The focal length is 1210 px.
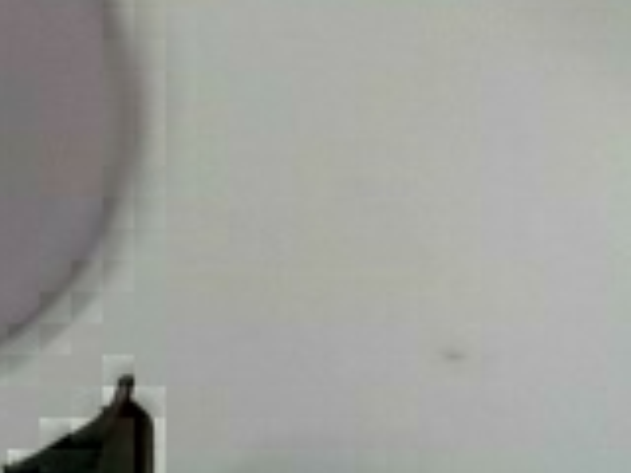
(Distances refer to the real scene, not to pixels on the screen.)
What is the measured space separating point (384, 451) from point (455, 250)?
0.324 ft

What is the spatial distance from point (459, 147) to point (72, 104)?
17.9cm

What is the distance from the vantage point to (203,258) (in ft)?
1.835

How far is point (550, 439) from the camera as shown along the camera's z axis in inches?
22.73

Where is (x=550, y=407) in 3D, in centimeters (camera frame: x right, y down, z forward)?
(10.8, 7.9, 57.7)

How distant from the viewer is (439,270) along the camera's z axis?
571 millimetres

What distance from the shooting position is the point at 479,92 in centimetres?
57.1

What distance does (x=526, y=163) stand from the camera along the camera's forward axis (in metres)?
0.574

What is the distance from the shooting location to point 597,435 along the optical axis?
1.902ft

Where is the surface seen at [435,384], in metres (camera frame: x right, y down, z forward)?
(0.055, 0.068, 0.571)

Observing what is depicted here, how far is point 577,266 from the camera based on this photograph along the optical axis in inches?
22.76

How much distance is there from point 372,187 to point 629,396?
6.02 inches

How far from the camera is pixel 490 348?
22.59 inches

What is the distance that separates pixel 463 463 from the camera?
0.573 metres

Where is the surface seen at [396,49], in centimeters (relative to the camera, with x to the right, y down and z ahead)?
(3.7, -8.7, 56.6)

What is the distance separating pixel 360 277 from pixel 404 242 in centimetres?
2.6

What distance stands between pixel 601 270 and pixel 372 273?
0.347 ft

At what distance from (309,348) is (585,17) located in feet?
0.653
